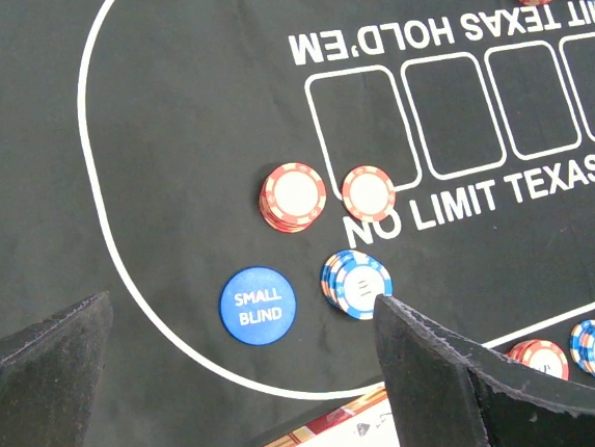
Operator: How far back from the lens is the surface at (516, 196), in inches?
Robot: 14 in.
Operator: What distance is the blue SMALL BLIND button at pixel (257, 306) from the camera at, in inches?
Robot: Estimated at 11 in.
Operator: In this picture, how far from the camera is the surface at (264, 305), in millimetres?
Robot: The camera is 280 mm from the surface at (264, 305).
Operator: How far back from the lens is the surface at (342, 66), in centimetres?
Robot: I'd say 33 cm.
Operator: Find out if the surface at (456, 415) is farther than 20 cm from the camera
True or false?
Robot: False.
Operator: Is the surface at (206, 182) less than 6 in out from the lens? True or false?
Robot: False.
